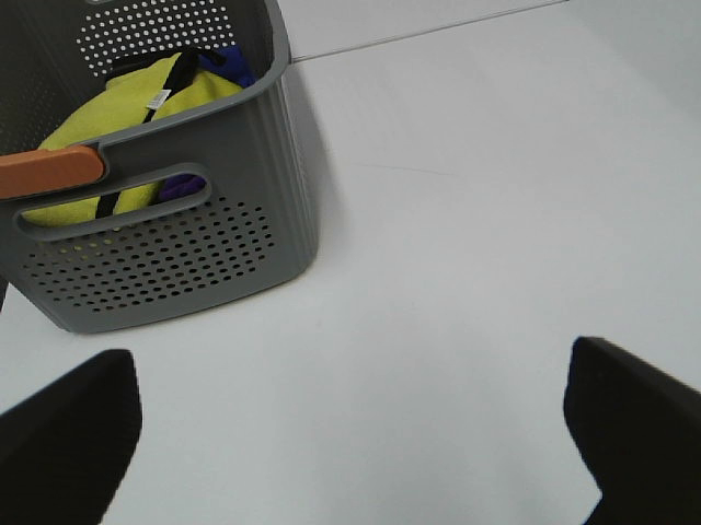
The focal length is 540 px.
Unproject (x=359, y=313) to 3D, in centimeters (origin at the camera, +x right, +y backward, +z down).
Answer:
(0.9, -42.0, 5.8)

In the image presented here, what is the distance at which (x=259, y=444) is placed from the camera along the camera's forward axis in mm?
363

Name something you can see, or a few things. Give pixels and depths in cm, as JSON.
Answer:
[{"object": "blue-purple cloth", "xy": [229, 62], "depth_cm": 56.0}, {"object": "yellow folded cloth", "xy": [131, 97], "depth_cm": 47.1}]

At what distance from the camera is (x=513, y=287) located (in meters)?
0.418

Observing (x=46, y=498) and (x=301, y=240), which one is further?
(x=301, y=240)

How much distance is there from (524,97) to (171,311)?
0.407 meters

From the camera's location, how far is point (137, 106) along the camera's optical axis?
1.523 feet

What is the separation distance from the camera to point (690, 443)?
0.082 metres

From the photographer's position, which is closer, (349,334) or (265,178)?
(265,178)

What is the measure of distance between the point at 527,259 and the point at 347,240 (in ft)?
0.489

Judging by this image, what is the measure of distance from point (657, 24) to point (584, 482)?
54.2 centimetres

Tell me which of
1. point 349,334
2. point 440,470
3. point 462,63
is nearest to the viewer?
point 440,470

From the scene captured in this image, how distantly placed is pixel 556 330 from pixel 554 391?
1.82 inches

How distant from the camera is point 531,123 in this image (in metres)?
0.540

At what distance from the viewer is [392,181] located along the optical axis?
1.676ft

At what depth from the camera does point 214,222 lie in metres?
0.364

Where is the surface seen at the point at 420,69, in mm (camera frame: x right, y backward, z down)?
(82, -623, -194)

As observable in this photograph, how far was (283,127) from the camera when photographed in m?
0.337
